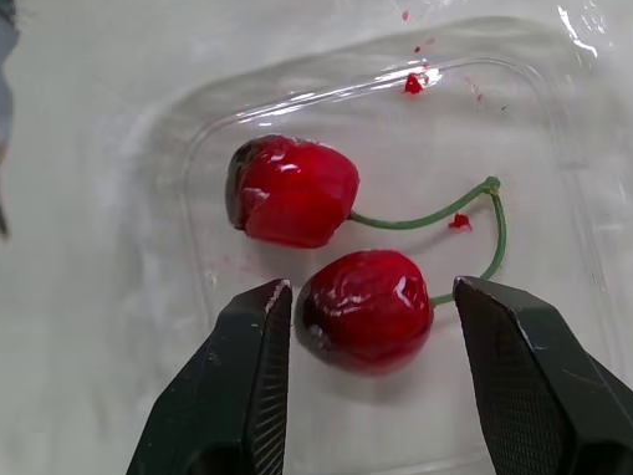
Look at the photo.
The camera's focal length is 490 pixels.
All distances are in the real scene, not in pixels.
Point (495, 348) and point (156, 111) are 11.0 centimeters apart.
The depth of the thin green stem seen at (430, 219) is 12.7 centimeters.
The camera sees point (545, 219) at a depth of 12.3 centimeters.
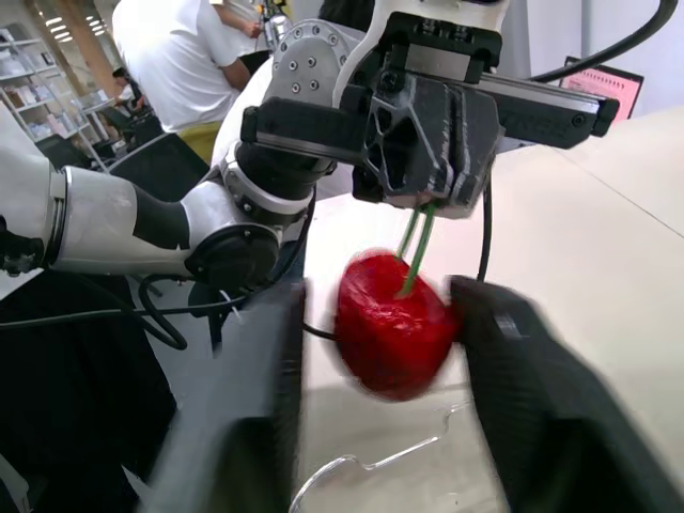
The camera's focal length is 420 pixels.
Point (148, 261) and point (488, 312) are 25.3 centimeters apart.
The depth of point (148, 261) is 27.5 centimeters.
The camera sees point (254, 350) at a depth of 6.6 centimeters.
